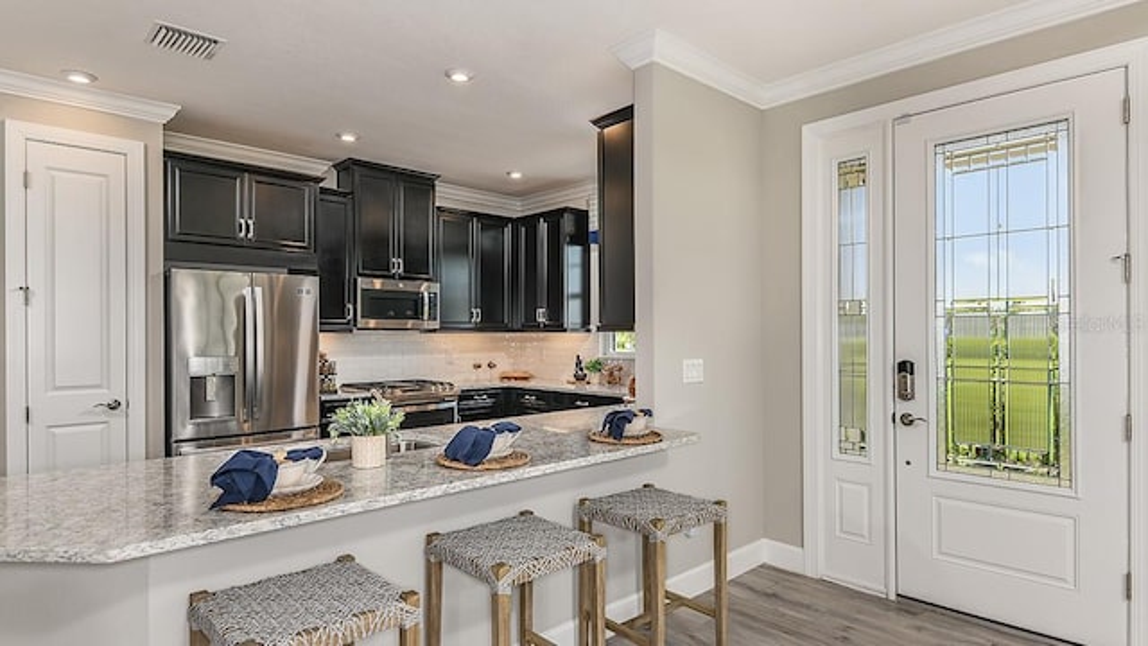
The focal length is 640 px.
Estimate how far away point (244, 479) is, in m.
1.705
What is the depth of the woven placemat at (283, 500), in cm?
176.4
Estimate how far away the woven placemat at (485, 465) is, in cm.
223.0
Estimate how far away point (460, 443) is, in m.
2.223
